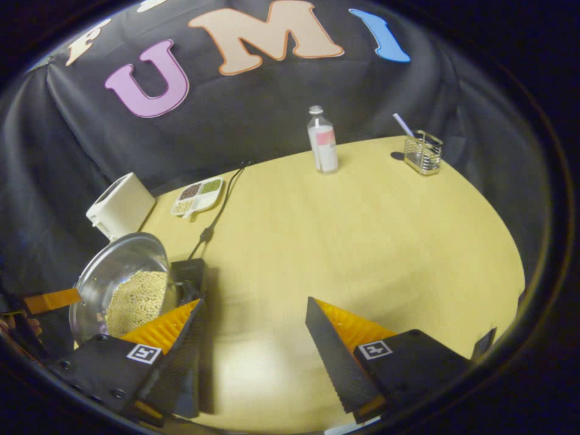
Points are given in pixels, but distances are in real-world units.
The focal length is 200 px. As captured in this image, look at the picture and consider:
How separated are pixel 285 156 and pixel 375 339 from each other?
621mm

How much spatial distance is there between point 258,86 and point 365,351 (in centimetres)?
68.3

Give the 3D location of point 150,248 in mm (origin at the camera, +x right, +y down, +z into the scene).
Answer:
(-229, 59, 263)

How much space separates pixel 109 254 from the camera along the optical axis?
0.845 ft

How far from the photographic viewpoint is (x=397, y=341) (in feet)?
0.229

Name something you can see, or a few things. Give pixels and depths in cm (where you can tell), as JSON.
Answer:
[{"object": "small bottle", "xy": [321, 139], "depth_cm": 42.0}, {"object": "black cord", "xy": [207, 234]}, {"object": "cooktop", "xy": [187, 272]}, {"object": "wire holder", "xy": [422, 153]}, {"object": "pot", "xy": [122, 288], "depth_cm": 25.2}]

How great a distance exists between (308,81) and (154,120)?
53.1 centimetres

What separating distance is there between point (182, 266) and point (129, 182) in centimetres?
43.4

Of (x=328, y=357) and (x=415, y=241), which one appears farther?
(x=415, y=241)

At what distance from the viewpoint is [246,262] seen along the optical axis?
12.87 inches

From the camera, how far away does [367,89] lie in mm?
498

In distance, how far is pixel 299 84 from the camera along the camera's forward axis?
0.485 metres

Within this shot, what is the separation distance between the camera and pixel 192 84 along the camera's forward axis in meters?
0.423

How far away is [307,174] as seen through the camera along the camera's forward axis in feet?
1.654

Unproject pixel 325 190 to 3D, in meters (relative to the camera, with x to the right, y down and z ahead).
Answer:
(0.082, -0.070, 0.440)

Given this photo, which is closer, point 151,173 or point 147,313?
point 147,313

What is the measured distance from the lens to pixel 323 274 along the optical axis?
0.924ft

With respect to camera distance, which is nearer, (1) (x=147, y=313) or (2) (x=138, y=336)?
(2) (x=138, y=336)
